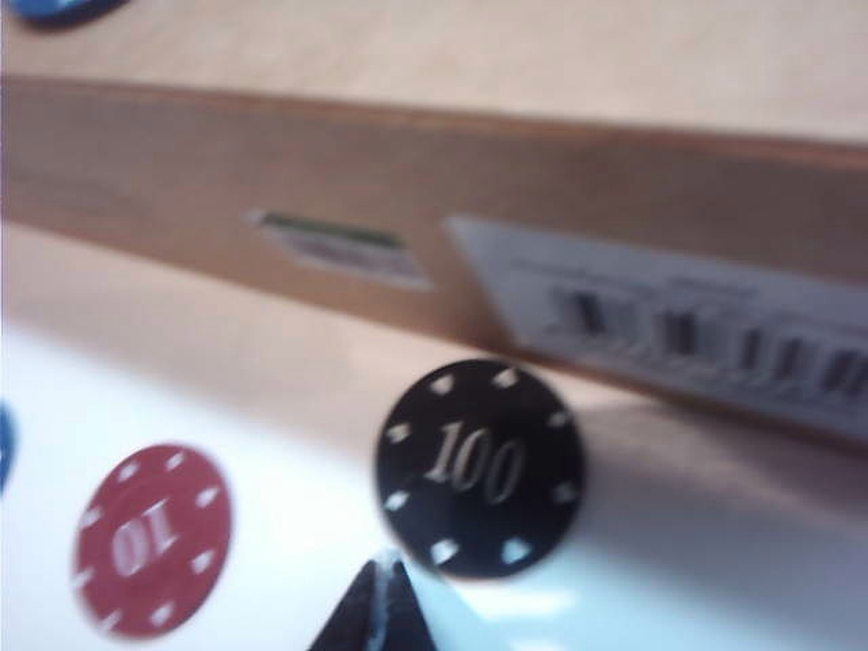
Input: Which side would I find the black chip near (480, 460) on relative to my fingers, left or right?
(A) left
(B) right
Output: B
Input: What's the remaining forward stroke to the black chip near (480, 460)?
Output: 1.8 centimeters.
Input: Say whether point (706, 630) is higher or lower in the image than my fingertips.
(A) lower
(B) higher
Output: A
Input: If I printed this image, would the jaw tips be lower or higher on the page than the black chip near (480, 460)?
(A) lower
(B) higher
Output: A
